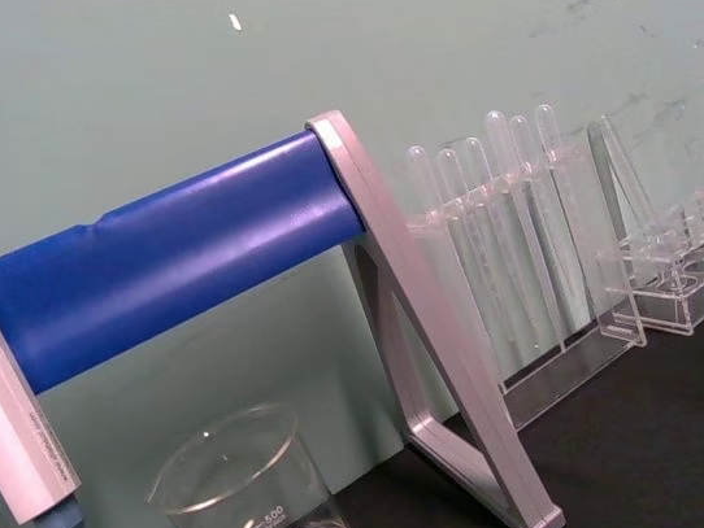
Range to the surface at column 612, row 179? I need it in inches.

23.8

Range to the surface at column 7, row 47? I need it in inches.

16.0

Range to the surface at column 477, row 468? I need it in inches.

16.3

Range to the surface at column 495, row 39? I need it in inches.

21.3

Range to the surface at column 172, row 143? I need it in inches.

17.8

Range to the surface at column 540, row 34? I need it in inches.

22.0

